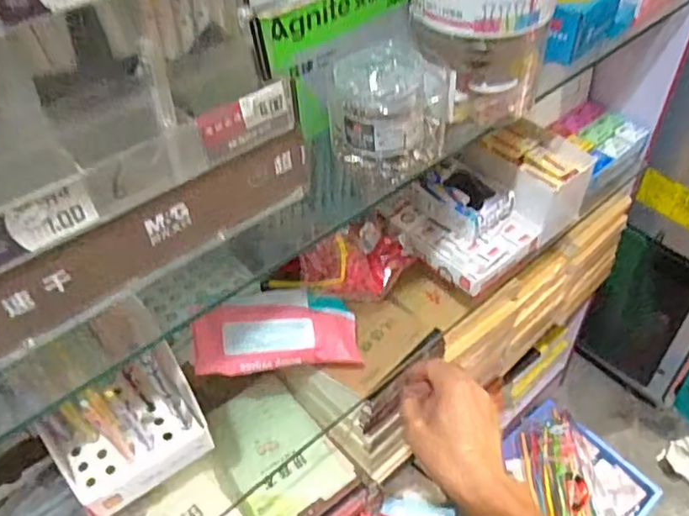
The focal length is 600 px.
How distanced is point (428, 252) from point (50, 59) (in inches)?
19.21

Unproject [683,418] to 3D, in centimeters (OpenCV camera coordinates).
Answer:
(73.7, 35.1, 126.0)

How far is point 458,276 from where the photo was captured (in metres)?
0.716

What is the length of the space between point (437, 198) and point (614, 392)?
85.0 centimetres

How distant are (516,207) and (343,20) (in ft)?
1.210

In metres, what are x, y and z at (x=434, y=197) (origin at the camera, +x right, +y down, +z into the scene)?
(0.113, -0.076, 0.741)

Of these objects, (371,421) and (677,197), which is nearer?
(371,421)

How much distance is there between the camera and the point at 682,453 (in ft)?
4.011

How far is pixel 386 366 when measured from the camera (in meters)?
0.686

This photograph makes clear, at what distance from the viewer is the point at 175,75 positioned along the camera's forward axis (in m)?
0.406

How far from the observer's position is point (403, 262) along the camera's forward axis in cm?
72.9

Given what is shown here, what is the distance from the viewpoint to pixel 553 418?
1.168m

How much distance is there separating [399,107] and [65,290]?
0.267 metres

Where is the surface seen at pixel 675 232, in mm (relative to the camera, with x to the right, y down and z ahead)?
(572, -44, 1004)

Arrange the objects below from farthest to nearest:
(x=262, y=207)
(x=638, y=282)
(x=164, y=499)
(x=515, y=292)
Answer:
(x=638, y=282), (x=515, y=292), (x=164, y=499), (x=262, y=207)

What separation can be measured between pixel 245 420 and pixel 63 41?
544mm

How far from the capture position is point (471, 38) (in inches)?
18.40

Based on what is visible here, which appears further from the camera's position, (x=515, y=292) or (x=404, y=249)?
(x=515, y=292)

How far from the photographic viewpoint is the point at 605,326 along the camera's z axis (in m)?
1.250

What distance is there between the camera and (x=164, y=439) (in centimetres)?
57.1

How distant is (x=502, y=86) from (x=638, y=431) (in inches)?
42.74

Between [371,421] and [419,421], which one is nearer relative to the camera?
[419,421]

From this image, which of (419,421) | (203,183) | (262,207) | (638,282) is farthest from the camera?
(638,282)
